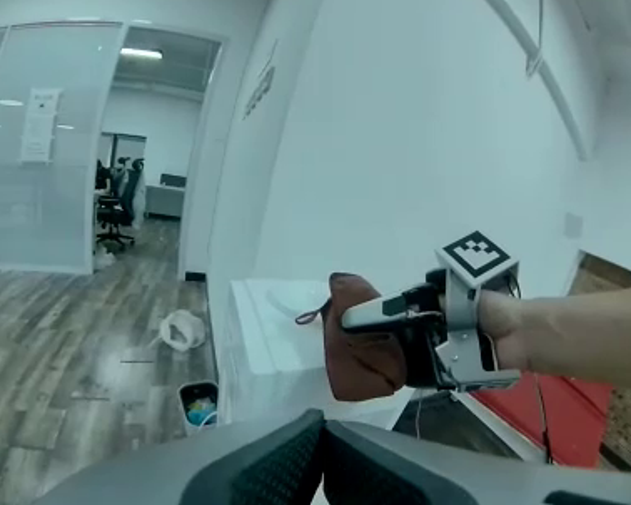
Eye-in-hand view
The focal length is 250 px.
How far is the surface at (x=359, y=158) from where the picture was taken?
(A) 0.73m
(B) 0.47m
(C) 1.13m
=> A
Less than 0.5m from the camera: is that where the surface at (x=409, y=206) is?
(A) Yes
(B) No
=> B
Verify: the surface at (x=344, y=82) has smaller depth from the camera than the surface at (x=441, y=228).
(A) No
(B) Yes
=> B
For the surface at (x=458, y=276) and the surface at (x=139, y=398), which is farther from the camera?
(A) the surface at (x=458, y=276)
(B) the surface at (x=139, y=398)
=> B
